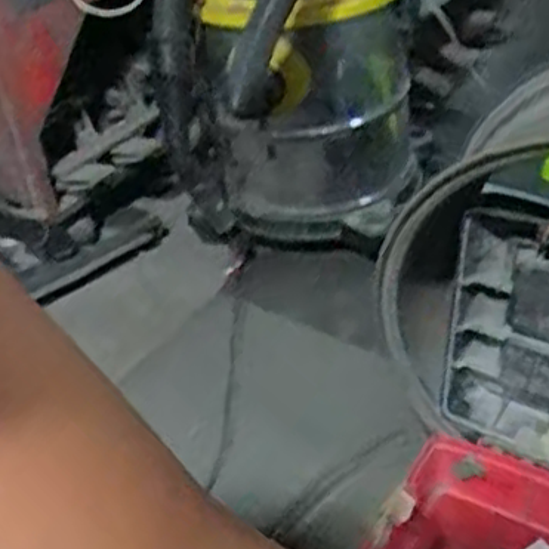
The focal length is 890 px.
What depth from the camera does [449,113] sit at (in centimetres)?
156.8

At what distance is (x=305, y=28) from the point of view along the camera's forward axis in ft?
3.537

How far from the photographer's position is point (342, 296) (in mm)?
1174

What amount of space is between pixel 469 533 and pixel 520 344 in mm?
194

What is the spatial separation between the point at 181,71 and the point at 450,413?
55.3 centimetres

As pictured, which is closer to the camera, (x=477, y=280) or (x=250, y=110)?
(x=477, y=280)

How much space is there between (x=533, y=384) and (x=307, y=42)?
556 mm

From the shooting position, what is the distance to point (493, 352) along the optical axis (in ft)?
2.422

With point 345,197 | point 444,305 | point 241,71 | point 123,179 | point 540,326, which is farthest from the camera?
point 123,179

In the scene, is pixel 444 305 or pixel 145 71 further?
pixel 145 71

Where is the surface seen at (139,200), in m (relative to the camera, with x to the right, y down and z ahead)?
(-0.208, -0.115, 1.398)

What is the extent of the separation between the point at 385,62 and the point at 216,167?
0.278m

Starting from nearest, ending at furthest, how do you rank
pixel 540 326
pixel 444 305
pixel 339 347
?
1. pixel 540 326
2. pixel 444 305
3. pixel 339 347

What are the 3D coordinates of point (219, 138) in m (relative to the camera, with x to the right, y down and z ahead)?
(-0.075, -0.187, 1.231)

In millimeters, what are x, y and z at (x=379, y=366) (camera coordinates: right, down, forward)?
(132, 115, 1102)

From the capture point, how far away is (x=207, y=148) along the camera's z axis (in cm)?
123.5

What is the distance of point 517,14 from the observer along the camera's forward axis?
2030 mm

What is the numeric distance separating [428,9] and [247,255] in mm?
427

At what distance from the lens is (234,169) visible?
49.14 inches

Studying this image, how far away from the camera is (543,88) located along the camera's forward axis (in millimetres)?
828

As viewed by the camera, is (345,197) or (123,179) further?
(123,179)

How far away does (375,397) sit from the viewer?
1.118 meters

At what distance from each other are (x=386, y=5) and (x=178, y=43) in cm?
29.1
